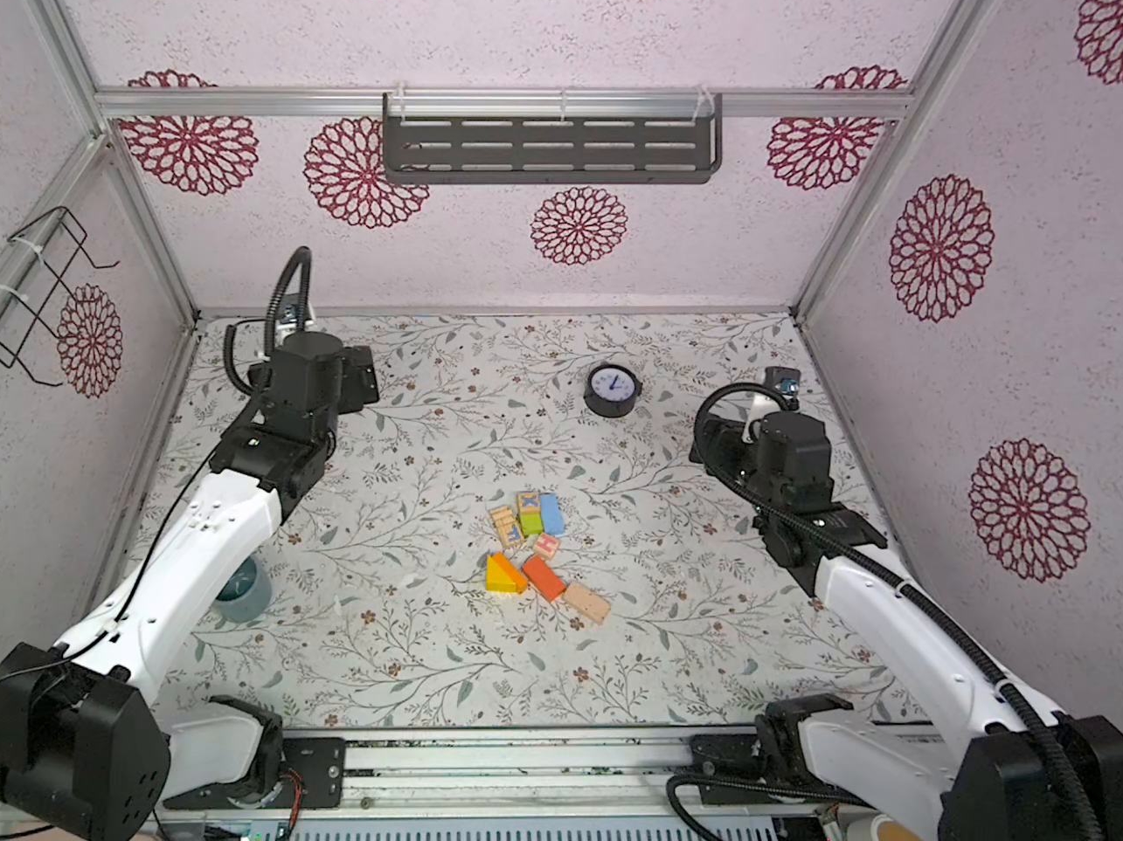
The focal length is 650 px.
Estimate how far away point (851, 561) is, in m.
0.559
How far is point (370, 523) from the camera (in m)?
0.967
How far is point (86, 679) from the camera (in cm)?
42.7
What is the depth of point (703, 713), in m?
0.802
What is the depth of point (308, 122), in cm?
99.0
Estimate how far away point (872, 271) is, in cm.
108.8
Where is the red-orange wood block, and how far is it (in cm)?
(538, 572), 91.4 cm
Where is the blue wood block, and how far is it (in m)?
(553, 520), 0.955 m
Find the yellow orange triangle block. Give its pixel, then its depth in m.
(501, 577), 0.885 m
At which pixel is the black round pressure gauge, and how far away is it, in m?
(611, 390), 1.086 m
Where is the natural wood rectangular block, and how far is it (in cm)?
(580, 596), 88.6 cm
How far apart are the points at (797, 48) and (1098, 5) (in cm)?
30.9
